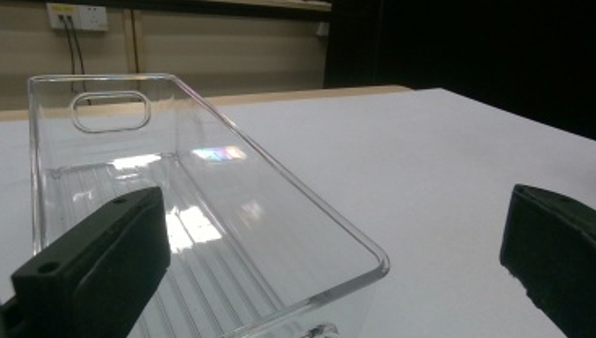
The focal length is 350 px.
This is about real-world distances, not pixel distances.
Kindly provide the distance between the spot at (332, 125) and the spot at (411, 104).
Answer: About 19.4 cm.
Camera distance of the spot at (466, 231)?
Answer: About 27.6 cm.
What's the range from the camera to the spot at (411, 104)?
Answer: About 56.8 cm.
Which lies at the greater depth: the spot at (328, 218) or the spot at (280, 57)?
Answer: The spot at (280, 57).
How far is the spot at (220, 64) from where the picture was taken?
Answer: About 164.3 cm.
